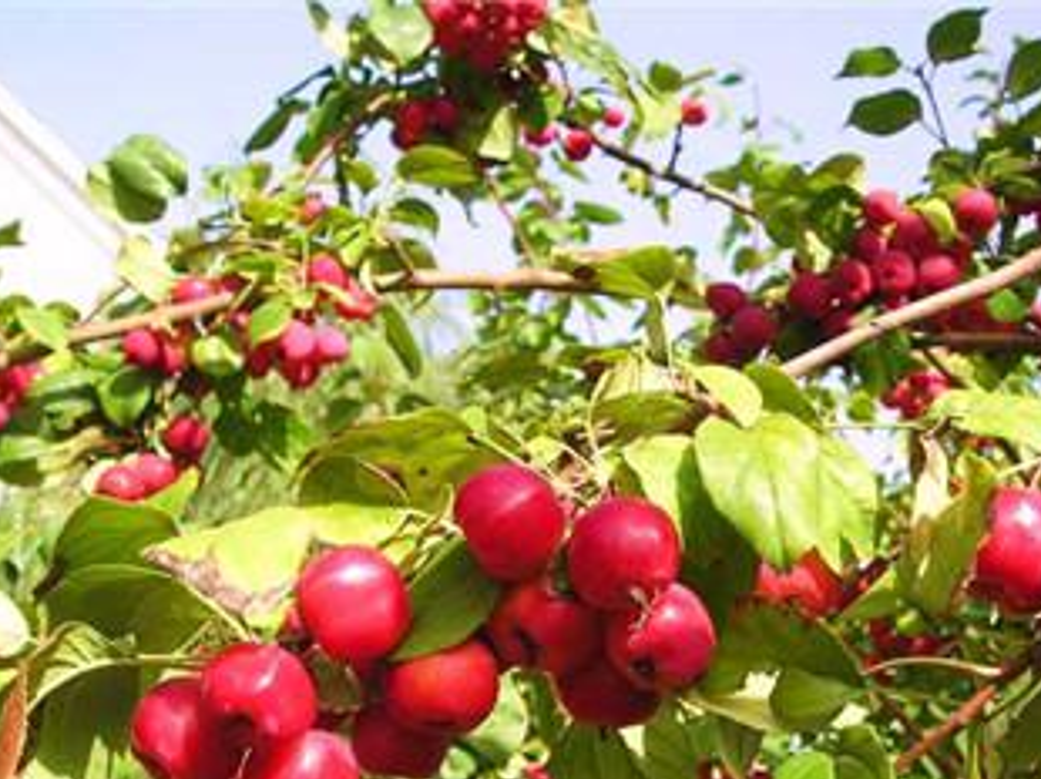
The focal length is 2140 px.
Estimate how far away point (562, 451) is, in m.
0.601
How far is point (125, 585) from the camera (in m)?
0.585
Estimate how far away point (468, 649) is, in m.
0.569
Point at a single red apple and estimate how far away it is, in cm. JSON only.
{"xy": [444, 686], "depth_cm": 56.2}
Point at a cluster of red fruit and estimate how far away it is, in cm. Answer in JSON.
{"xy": [421, 700], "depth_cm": 56.3}
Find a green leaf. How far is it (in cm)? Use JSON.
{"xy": [266, 552], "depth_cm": 56.9}
